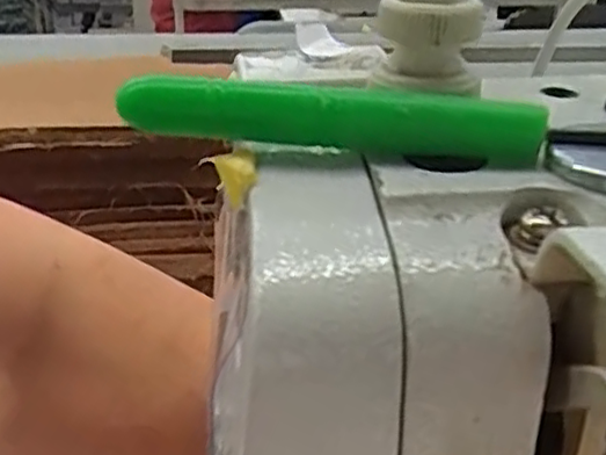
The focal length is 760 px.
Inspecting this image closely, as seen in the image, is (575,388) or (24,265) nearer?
(575,388)

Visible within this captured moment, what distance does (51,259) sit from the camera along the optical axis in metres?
0.26

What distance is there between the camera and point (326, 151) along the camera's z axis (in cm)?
11.6

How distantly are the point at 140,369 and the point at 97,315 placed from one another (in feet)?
0.08

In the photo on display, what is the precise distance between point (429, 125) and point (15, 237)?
19.3 cm

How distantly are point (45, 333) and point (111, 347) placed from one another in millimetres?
23

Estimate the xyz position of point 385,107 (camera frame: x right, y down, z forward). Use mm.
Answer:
(12, -18, 112)

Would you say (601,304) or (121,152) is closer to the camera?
(601,304)

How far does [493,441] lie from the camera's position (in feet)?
0.33

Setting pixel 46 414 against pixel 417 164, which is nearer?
pixel 417 164

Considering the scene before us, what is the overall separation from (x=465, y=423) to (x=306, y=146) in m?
0.05

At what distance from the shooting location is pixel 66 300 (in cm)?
26.3

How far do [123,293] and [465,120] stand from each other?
18.9cm

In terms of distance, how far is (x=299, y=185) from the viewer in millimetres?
113

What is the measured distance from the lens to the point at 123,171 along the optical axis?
1.780ft

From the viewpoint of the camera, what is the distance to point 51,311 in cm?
26.0

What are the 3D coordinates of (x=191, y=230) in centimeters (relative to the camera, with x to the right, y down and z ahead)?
(-8.2, 0.2, 55.9)

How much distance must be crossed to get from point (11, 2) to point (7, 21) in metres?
0.04

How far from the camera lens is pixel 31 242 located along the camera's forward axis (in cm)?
26.6

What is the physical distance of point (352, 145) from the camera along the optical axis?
11.6 cm

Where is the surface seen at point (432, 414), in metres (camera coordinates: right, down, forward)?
(0.017, 0.024, 0.097)

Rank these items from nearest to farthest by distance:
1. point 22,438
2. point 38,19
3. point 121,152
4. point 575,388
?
point 575,388
point 22,438
point 121,152
point 38,19

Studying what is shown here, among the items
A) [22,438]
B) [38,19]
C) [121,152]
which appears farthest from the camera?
[38,19]
